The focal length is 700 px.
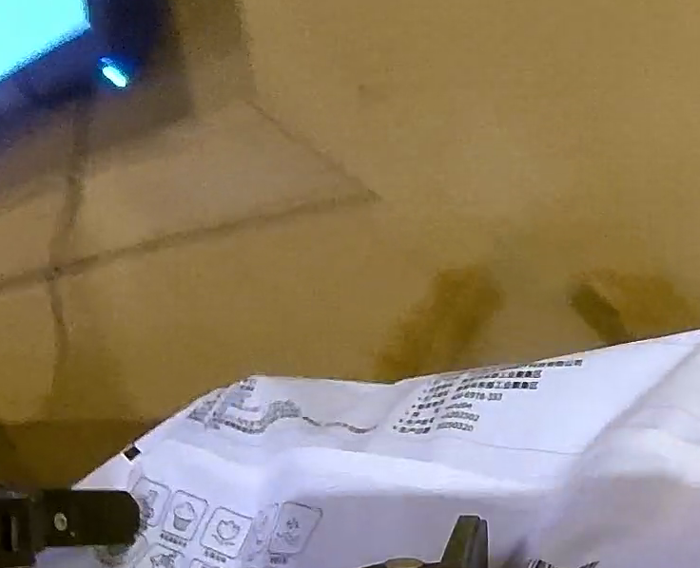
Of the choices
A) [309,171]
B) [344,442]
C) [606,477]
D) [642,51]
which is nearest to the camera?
[606,477]

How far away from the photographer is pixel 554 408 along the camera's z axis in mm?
159

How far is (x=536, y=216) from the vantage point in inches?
12.78

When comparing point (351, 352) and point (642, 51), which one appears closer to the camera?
point (642, 51)

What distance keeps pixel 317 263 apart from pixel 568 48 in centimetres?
17.3

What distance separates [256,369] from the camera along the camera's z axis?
0.44 meters

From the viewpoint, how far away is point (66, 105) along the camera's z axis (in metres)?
0.44

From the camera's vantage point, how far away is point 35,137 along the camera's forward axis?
0.46 meters

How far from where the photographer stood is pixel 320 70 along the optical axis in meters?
0.35

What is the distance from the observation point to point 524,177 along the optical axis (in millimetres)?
321

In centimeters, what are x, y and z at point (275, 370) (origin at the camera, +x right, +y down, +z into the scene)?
(-4.6, 5.1, 43.0)

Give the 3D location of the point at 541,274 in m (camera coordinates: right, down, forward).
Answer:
(0.092, -0.005, 0.334)

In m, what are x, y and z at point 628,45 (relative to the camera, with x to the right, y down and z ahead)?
(0.114, -0.106, 0.279)

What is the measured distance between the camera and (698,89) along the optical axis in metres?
0.27

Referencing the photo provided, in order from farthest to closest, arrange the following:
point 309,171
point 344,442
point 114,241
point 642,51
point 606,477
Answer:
point 114,241 > point 309,171 > point 642,51 > point 344,442 > point 606,477

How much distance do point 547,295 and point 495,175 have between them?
0.211 feet

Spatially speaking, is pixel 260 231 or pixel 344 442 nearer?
pixel 344 442

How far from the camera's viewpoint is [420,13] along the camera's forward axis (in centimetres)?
31.4

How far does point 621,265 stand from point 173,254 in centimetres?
26.2

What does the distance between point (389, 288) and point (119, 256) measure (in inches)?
7.61

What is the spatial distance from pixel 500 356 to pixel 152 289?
0.23 metres

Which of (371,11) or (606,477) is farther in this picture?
(371,11)

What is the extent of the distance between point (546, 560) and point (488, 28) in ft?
0.84
